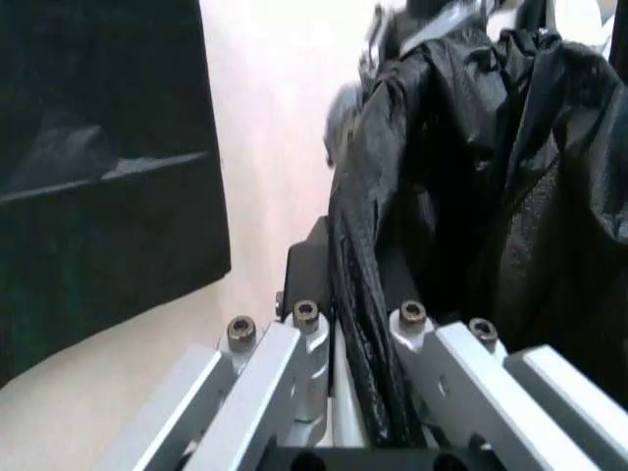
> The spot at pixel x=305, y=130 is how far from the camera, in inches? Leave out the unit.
22.0
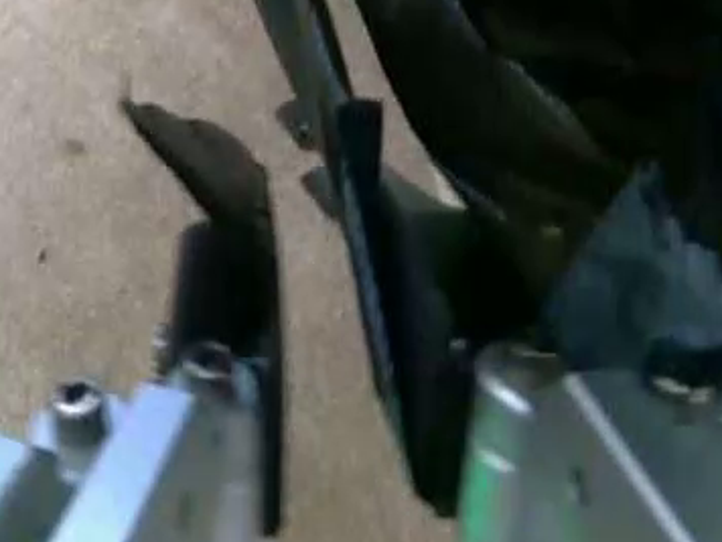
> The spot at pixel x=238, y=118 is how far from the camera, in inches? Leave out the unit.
22.3
